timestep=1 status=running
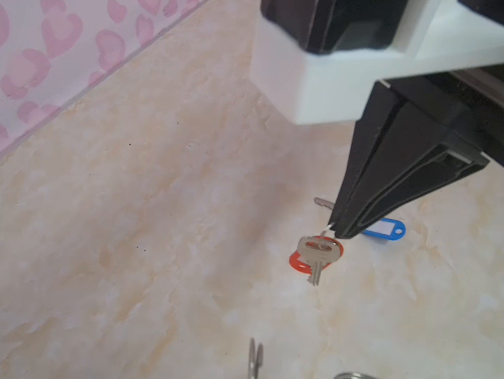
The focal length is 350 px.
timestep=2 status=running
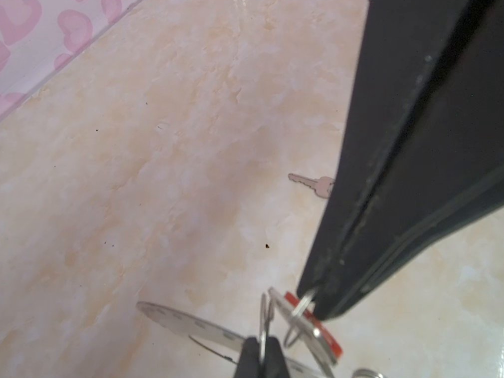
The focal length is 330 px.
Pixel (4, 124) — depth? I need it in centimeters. 45.6 centimetres
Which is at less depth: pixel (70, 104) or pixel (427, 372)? Pixel (427, 372)
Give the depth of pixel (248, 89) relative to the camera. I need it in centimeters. 43.1 centimetres
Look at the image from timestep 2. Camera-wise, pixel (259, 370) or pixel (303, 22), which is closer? Pixel (259, 370)
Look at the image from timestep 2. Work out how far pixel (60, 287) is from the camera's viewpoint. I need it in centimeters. 33.3 centimetres
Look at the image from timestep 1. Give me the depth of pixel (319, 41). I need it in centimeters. 8.8 centimetres
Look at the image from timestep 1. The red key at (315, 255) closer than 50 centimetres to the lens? Yes
